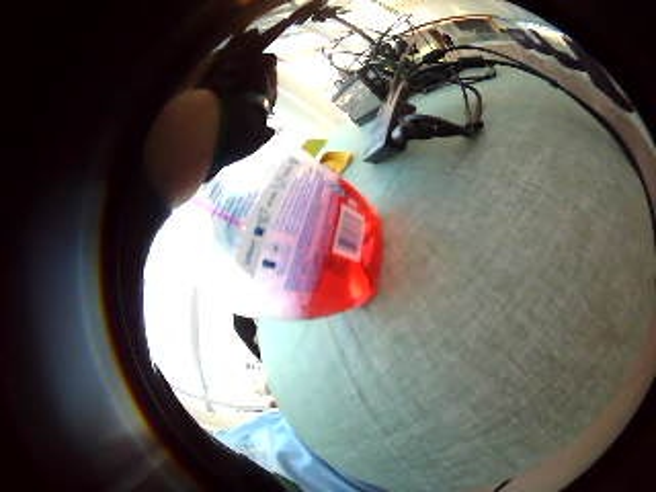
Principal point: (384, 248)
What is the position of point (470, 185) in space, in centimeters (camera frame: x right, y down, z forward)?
(5.3, -3.9, 9.1)

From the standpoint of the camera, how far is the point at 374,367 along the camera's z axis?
91 millimetres

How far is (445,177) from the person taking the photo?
4.20 inches

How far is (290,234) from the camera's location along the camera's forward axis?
0.067 meters

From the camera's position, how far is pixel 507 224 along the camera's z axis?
69 mm

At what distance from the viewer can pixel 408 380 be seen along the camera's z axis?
0.074 metres

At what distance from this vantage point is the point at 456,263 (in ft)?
0.273

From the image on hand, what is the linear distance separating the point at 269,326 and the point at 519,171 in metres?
0.433

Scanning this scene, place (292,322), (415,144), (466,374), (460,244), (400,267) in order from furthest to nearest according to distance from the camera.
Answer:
1. (292,322)
2. (415,144)
3. (400,267)
4. (460,244)
5. (466,374)

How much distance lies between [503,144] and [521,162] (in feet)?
0.071

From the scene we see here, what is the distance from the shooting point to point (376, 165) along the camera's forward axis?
184 millimetres

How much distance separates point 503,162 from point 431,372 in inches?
4.95

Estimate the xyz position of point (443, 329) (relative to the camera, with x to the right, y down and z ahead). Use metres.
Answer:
(0.030, 0.041, 0.075)

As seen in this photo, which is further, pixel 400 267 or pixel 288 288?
pixel 400 267

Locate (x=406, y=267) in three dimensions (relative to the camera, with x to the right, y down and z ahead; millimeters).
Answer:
(14, 12, 104)

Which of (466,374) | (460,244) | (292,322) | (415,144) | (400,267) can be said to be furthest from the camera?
(292,322)

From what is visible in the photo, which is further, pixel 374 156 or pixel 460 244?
pixel 374 156

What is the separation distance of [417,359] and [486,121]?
175mm

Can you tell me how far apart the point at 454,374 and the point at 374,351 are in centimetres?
5.4

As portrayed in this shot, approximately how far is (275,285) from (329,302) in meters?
0.030

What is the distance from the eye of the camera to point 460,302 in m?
0.074

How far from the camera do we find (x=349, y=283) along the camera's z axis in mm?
91

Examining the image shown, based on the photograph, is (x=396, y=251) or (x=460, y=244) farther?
(x=396, y=251)
